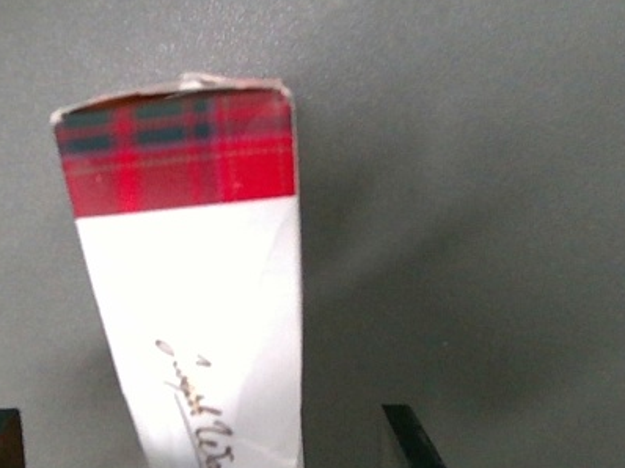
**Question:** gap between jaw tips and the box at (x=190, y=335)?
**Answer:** Roughly 2.3 inches

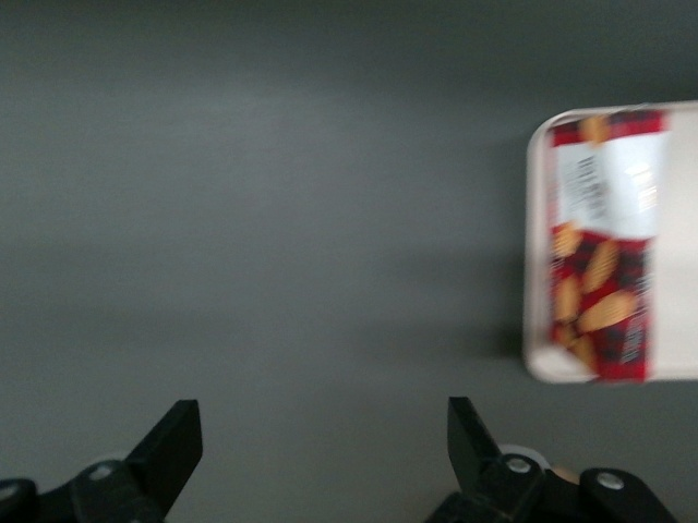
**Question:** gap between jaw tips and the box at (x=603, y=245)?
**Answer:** Roughly 11.3 inches

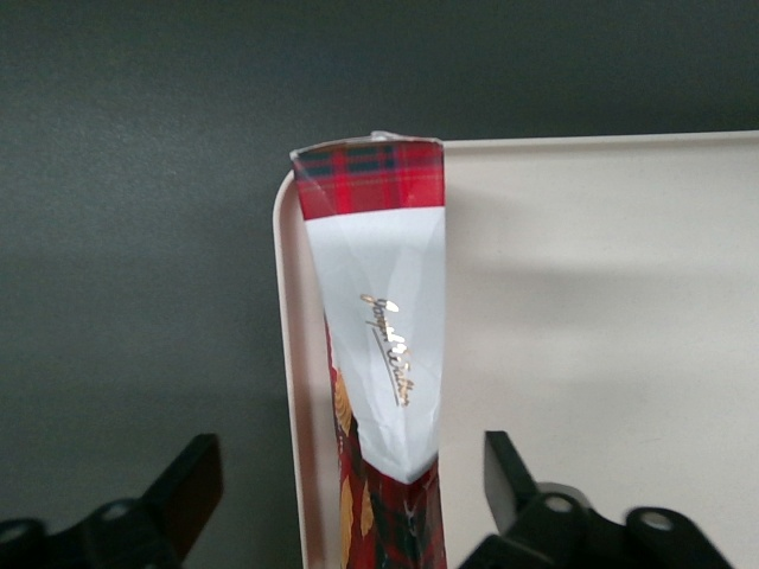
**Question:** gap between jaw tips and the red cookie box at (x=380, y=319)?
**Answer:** Roughly 2.6 inches

